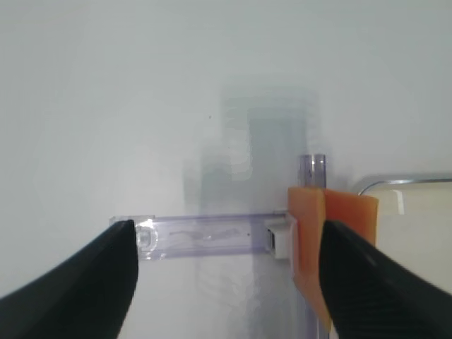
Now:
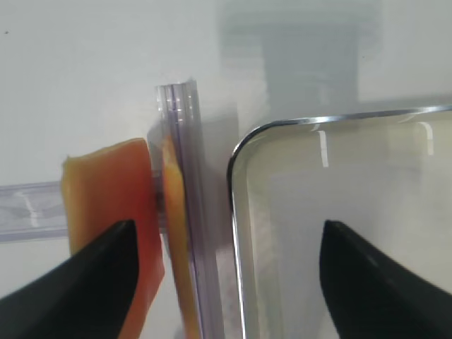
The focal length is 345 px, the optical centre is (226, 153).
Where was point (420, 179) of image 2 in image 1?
out of view
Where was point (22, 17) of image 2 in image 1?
[218, 109]
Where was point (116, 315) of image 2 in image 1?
on the gripper
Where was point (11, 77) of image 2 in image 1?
[205, 144]
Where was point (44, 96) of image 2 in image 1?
[224, 157]
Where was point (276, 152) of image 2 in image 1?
hidden
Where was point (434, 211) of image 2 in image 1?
out of view
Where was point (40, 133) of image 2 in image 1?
[217, 181]
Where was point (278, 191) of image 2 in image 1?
hidden
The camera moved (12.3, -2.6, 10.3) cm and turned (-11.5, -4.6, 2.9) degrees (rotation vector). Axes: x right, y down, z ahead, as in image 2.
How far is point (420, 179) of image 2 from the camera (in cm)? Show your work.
Match in image 1: out of view, so can't triangulate
Depth ≈ 20.0 cm
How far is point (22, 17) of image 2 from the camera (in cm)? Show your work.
Match in image 1: (218, 109)
Lens distortion: small
Without the rotation = (218, 109) rotated by (11.5, 4.6, -2.9) degrees = (242, 35)
Shift in x = 242 - 22 = 220 px
Pixels from centre = 242 - 226 = 16 px
Depth = (focal length × move right - pixels from centre × move ahead) / shift = (345 × 12.3 - 16 × 10.3) / 220 = (4243.5 - 164.8) / 220 = 4078.7 / 220 = 18.5 cm
